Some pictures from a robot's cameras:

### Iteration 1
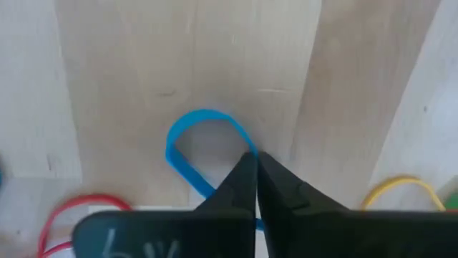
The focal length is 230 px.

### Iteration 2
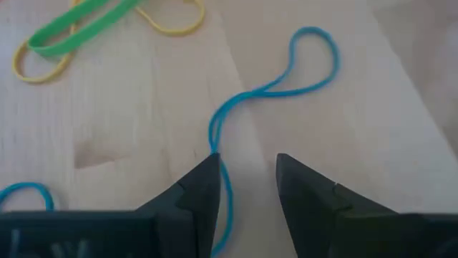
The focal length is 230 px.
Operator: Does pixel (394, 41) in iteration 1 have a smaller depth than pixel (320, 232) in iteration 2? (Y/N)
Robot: N.
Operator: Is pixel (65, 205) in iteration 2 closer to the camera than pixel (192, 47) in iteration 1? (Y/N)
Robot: N.
